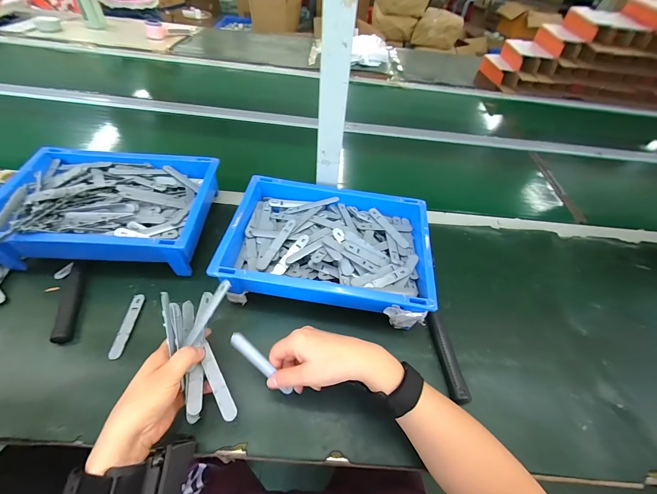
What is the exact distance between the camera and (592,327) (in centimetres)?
47.4

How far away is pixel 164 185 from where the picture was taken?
0.518 metres

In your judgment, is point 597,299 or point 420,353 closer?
point 420,353

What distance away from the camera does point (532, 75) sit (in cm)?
102.8

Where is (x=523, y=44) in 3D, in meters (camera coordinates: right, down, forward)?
(0.797, -0.825, 1.180)

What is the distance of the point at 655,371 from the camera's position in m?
0.438

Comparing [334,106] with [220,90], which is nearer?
[334,106]

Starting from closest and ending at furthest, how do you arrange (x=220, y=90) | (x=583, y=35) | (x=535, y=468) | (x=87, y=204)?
1. (x=535, y=468)
2. (x=87, y=204)
3. (x=583, y=35)
4. (x=220, y=90)

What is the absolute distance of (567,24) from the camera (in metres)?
1.016

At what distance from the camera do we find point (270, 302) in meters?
0.454

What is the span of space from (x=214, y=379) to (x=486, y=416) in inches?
13.68

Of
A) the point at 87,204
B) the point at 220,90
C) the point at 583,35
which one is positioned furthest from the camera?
the point at 220,90

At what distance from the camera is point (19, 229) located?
1.288 feet

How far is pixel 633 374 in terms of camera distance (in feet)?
1.416

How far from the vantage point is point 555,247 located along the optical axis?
561 mm

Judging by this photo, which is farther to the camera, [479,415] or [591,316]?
[591,316]

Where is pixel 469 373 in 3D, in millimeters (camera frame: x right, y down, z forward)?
(198, 177, 406)

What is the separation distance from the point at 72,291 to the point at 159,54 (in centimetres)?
105.6

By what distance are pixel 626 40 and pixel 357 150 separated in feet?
3.703

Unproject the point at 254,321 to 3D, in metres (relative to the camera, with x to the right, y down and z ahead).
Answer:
(-0.112, 0.112, 0.437)

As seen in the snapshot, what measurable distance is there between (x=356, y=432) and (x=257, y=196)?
0.391m

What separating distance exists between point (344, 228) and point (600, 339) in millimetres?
445

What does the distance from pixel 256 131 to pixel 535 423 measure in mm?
1885
